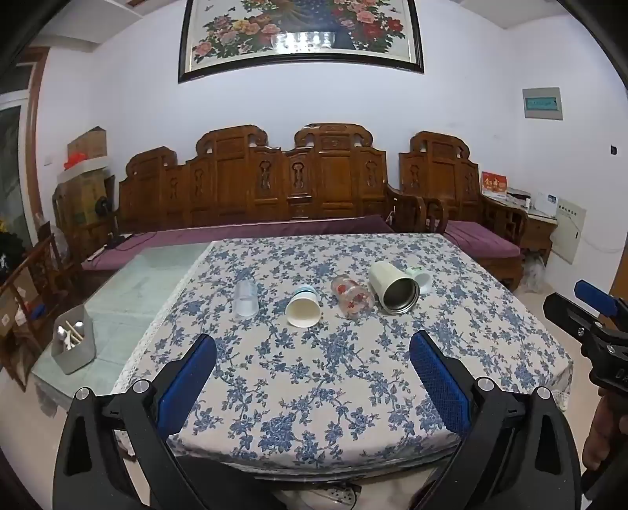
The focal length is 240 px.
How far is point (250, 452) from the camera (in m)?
0.246
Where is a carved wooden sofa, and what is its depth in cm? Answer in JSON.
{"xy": [275, 184], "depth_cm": 151.1}
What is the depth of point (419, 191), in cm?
153.0
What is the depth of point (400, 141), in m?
1.457
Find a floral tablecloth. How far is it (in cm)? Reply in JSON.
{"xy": [314, 373], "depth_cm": 37.4}
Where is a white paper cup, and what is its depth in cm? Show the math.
Position in the image: (303, 311)
Edges: (285, 310), (318, 304)
Size in pixels = √((318 − 285)² + (310 − 304)²) = 34 px
Real size ≈ 6.8 cm
Depth = focal length × real size ÷ size in pixels = 240 × 6.8 ÷ 34 = 48.0 cm
